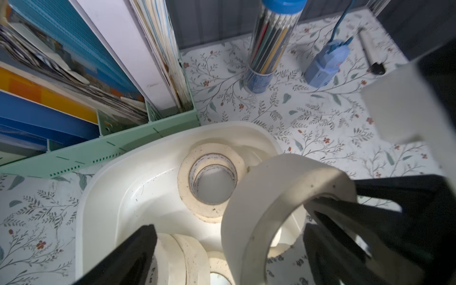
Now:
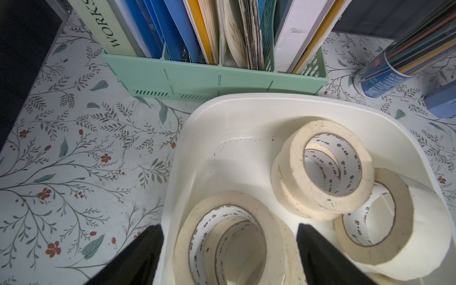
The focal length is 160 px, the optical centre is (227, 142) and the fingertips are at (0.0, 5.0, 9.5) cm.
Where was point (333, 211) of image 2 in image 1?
[218, 217]
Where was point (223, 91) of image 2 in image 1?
[123, 147]
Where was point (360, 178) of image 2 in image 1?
[236, 181]
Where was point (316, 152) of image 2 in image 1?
[214, 165]
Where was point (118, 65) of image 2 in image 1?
[14, 170]
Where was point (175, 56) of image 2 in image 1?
[65, 141]
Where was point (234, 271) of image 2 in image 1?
out of view
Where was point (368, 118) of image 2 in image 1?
[234, 129]
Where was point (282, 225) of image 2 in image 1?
[184, 243]
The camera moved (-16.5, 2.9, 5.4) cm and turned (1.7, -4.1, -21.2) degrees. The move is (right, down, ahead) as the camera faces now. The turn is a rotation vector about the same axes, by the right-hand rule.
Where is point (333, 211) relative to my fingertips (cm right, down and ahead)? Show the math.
Match in image 1: (218, 217)
Lens distortion: small
With the camera's turn undone = (218, 217) rotated by (-1.7, 4.1, 21.2) degrees = (202, 216)
Parallax in x = 202 - 333 = -131 px
Pixels from centre = 202 - 227 = -25 px
Depth = (focal length * move right - pixels from centre * move ahead) / parallax = (160 * (-16.5) - (-25) * 5.4) / (-131) = (-2640 - (-135)) / (-131) = -2505 / (-131) = 19.1 cm
Right of the camera ~ 12.6 cm
Down from the camera ~ 7.8 cm
Offset = (right, down, depth) - fingertips = (12.6, 7.8, 19.1) - (0.0, 5.0, 9.5) = (12.6, 2.8, 9.6) cm
Between the fingers? no
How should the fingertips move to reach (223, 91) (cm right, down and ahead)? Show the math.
Match in image 1: (123, 147)
Lens distortion: small
With the camera's turn undone = (123, 147) rotated by (-1.7, 4.1, 21.2) degrees = (143, 117)
Parallax in x = 143 - 223 = -80 px
Pixels from centre = 143 - 227 = -84 px
Depth = (focal length * move right - pixels from centre * move ahead) / parallax = (160 * (-16.5) - (-84) * 5.4) / (-80) = (-2640 - (-453.6)) / (-80) = -2186.4 / (-80) = 27.3 cm
Right of the camera ~ -0.8 cm
Down from the camera ~ -8.1 cm
Offset = (right, down, depth) - fingertips = (-0.8, -8.1, 27.3) - (0.0, 5.0, 9.5) = (-0.8, -13.1, 17.8) cm
Between the fingers? no
